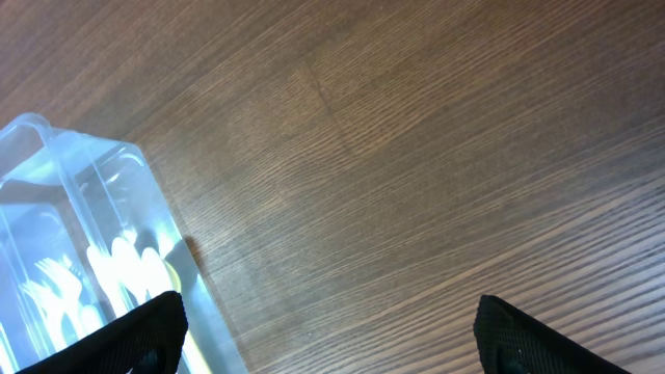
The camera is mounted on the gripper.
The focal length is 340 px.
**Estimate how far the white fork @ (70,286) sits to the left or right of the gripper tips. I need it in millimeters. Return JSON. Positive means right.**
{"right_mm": -289}

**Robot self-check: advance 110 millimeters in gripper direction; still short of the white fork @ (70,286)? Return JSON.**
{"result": true}

